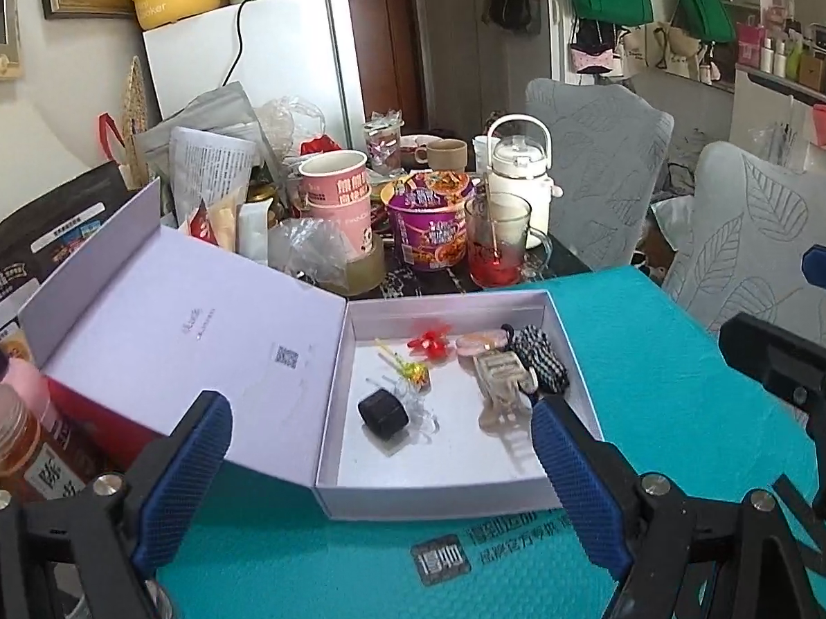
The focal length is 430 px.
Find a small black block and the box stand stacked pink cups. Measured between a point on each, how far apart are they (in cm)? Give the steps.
Small black block: pixel (381, 415), depth ≈ 35.2 cm
Box stand stacked pink cups: pixel (334, 197), depth ≈ 50.9 cm
Gap across the image ≈ 22.2 cm
Depth gap = 50.9 - 35.2 = 15.7 cm
Straight-line distance = √(gap across the image² + depth gap²) = √(22.2² + 15.7²) = 27.2 cm
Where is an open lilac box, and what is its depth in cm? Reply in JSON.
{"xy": [449, 491], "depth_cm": 27.2}
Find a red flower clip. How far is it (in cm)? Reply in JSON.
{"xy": [430, 343], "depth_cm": 44.2}
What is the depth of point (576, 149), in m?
0.83
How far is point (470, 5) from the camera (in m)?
2.58
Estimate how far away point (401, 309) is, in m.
0.46
